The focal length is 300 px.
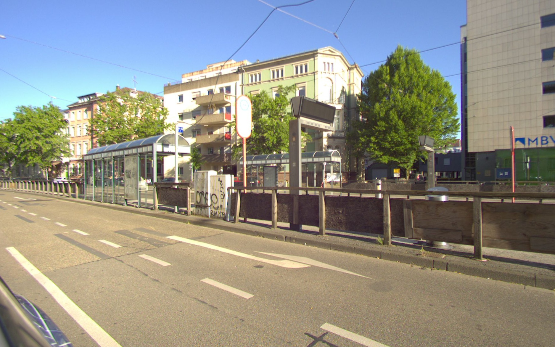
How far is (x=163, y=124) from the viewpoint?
47.2 metres

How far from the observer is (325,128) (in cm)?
804

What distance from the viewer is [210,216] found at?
361 inches

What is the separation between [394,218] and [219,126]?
1537 inches

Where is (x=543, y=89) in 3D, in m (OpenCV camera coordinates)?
(26.68, -8.20, 29.87)

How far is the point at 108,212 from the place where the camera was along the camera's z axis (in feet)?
39.8

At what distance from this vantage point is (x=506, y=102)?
31693 mm

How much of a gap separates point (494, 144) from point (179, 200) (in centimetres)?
3518

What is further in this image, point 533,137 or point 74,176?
point 74,176

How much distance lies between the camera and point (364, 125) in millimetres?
36366

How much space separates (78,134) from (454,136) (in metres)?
65.5

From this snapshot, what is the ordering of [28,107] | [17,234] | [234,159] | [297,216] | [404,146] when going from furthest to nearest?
[28,107], [234,159], [404,146], [17,234], [297,216]

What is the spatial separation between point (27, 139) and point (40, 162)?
209 inches

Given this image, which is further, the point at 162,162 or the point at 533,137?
the point at 162,162

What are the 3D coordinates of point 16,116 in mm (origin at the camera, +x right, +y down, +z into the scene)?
(-47838, -10082, 53676)

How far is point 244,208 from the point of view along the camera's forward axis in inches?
324

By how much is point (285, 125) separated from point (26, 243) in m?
25.6

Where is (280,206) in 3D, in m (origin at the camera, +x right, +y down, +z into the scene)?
(0.07, 0.80, 7.35)

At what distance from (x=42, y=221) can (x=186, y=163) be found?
3598cm

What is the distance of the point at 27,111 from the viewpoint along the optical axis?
5322cm

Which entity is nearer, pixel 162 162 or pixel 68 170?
pixel 162 162

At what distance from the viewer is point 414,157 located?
33.3m

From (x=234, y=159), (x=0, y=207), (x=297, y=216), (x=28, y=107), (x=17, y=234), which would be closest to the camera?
(x=297, y=216)
